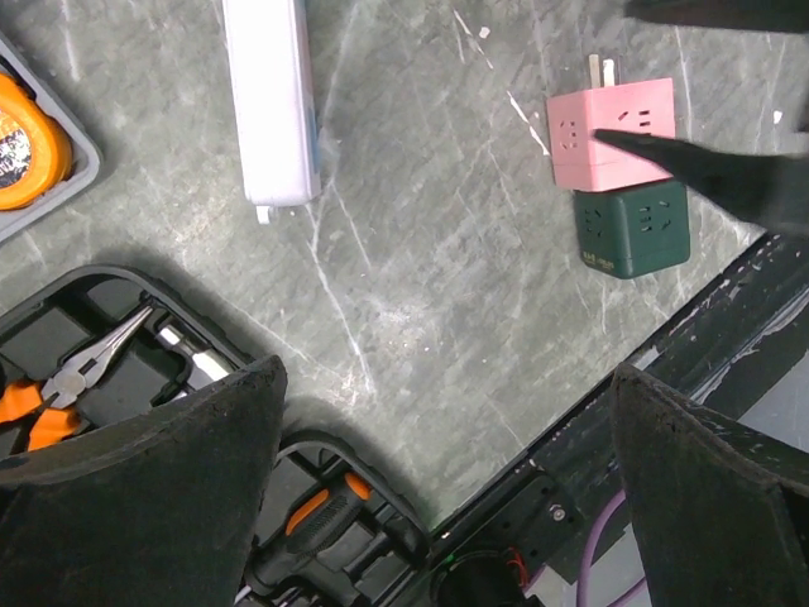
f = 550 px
[request] To bring the power strip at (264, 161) within the gripper's grasp, should the gripper travel toward the camera image's right side?
[reply] no
[request] Would the orange tape measure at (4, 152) sit on the right once the photo is rotated through 180 degrees?
[reply] yes
[request] After a left-right flip of the image, is the power strip to the left or right of the orange tape measure?
[reply] left
